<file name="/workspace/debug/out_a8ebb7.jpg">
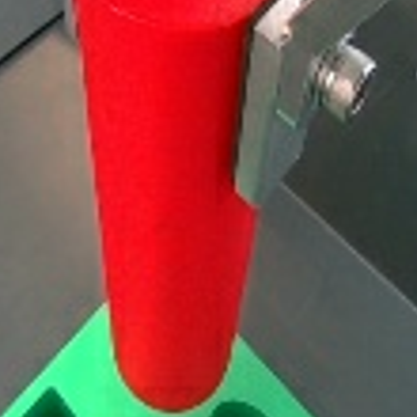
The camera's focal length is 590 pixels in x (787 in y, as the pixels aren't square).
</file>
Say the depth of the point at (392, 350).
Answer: 0.423 metres
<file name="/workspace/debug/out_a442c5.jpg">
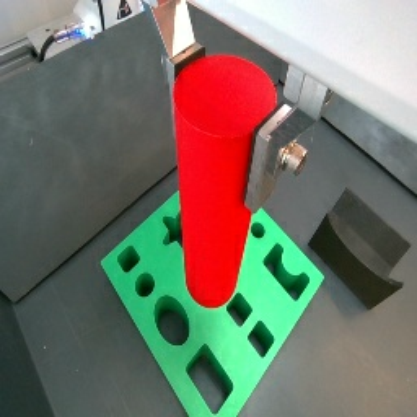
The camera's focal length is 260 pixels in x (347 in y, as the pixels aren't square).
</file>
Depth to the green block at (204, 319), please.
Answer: 0.331 metres
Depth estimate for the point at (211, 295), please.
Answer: 0.214 metres
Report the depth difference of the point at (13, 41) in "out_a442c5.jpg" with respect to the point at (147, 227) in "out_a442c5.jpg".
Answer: 0.272 metres
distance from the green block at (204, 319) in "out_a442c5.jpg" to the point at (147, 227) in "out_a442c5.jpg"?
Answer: 0.134 metres
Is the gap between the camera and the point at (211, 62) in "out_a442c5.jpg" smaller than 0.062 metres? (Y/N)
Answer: N
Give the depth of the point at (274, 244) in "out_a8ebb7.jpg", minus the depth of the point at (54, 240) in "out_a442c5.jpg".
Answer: 0.071 metres
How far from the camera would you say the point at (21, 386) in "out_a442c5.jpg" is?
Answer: 0.300 metres
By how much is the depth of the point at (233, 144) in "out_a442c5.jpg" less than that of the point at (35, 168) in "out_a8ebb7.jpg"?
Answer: 0.368 metres
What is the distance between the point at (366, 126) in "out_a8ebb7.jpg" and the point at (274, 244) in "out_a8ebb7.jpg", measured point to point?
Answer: 0.097 metres
